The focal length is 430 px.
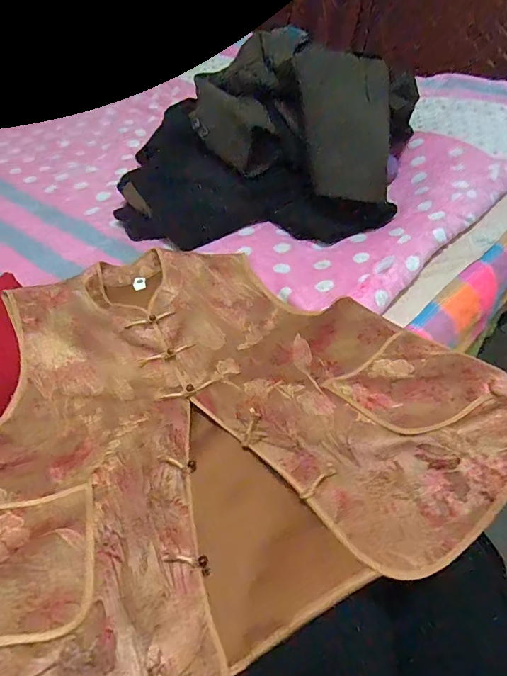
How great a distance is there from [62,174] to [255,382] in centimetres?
86.2

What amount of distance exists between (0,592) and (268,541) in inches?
9.99

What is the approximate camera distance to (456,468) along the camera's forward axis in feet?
1.129

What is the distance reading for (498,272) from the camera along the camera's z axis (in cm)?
83.2

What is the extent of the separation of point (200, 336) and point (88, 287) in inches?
7.53

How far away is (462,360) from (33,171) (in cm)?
108.9

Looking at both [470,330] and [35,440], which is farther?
[470,330]

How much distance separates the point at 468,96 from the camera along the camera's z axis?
1.031 m

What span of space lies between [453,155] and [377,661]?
3.074 feet

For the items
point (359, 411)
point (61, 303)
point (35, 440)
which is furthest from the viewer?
point (61, 303)

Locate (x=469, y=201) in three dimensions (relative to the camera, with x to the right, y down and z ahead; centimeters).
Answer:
(41.7, -26.3, 82.4)

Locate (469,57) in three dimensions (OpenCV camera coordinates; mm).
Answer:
(601, -782, 1189)

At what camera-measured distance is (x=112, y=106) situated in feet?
4.382

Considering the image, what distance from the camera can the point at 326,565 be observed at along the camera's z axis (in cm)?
42.0

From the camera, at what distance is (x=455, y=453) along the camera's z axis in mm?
344

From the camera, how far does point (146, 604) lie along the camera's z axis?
331 mm

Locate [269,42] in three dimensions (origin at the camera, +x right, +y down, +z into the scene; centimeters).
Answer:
(3.3, -60.5, 87.5)

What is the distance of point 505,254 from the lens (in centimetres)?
84.5

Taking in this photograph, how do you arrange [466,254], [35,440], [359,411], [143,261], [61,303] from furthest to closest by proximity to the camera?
[466,254]
[143,261]
[61,303]
[35,440]
[359,411]

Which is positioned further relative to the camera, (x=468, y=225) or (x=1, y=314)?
(x=468, y=225)

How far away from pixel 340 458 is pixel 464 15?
130.8 centimetres

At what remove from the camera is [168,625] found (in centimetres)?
33.8

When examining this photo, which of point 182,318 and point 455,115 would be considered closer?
point 182,318
